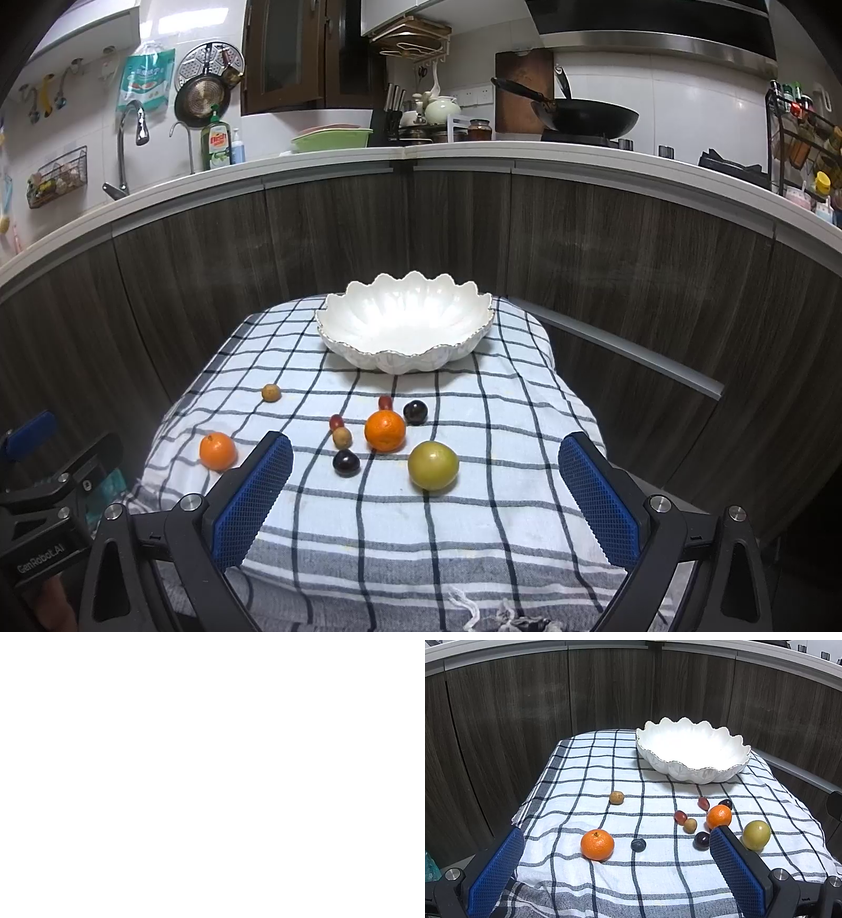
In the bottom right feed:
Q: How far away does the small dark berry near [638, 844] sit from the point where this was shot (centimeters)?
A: 31.3 cm
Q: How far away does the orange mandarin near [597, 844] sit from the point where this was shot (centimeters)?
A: 29.2 cm
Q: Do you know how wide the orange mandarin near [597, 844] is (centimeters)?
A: 4.7 cm
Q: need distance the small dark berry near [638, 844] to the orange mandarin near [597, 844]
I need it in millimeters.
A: 61 mm
